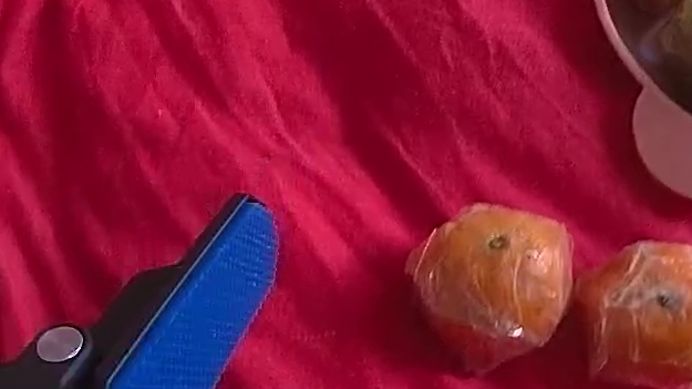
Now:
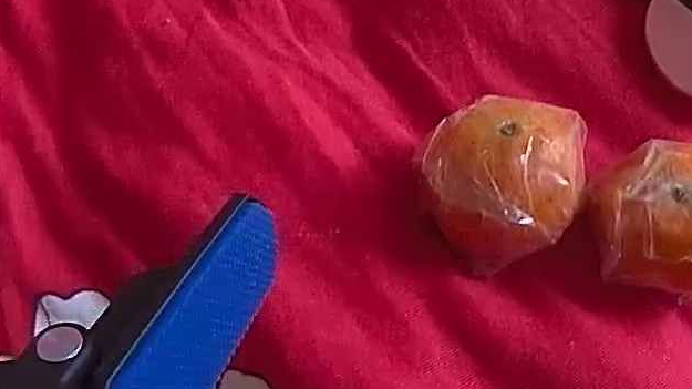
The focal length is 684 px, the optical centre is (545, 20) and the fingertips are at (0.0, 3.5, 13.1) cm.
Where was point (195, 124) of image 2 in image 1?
[191, 223]
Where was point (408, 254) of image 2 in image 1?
[401, 354]
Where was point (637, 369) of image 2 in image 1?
out of view
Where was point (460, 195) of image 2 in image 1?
[451, 307]
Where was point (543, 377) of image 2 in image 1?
out of view
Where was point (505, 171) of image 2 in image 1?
[494, 286]
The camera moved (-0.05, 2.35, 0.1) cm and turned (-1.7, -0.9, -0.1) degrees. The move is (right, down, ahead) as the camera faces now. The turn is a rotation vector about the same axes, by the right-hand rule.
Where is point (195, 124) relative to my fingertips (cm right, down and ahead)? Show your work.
Match in image 1: (191, 223)
Lens distortion: too large to triangulate
Depth ≈ 17.1 cm
Right of the camera ≈ -9.8 cm
Down from the camera ≈ 2.9 cm
Offset = (right, down, depth) - fingertips = (-9.8, 2.9, 17.1) - (0.0, 3.5, 13.1) = (-9.8, -0.6, 4.0) cm
If I closed now, would that point be between the fingertips? no
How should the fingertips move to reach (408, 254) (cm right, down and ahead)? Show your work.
Match in image 1: (401, 354)
Lens distortion: too large to triangulate
Depth ≈ 15.9 cm
Right of the camera ≈ -3.4 cm
Down from the camera ≈ 5.8 cm
Offset = (right, down, depth) - fingertips = (-3.4, 5.8, 15.9) - (0.0, 3.5, 13.1) = (-3.4, 2.3, 2.8) cm
If I closed now, would that point be between the fingertips? no
